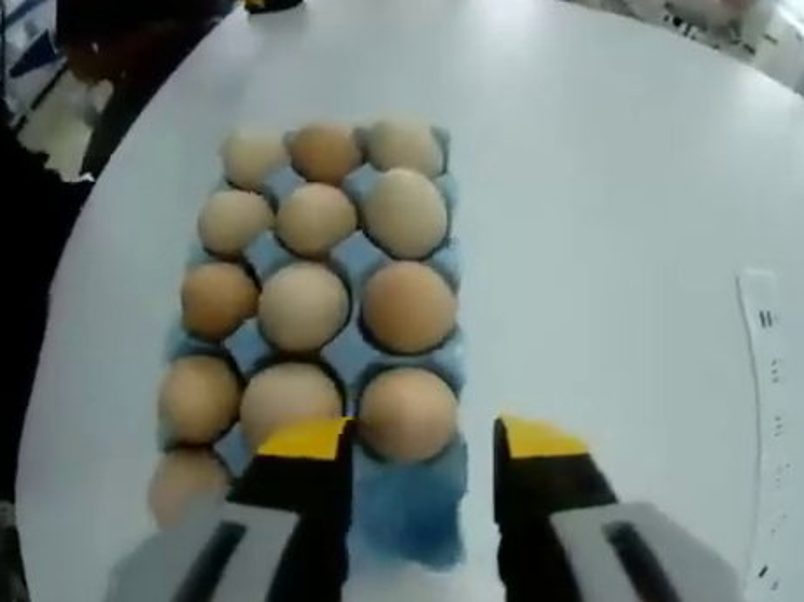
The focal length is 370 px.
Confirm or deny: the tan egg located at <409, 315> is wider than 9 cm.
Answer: No.
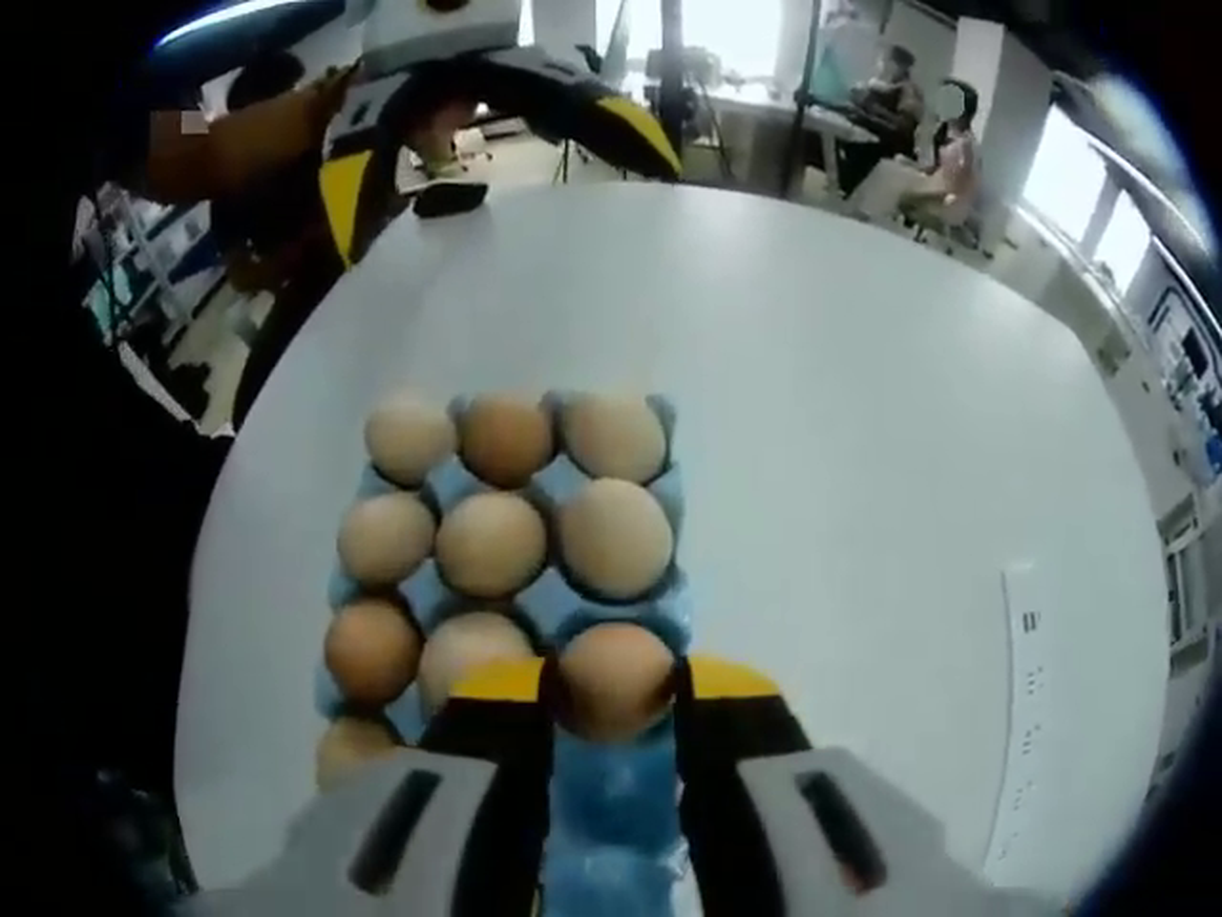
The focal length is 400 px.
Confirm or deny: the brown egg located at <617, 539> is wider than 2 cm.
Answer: Yes.
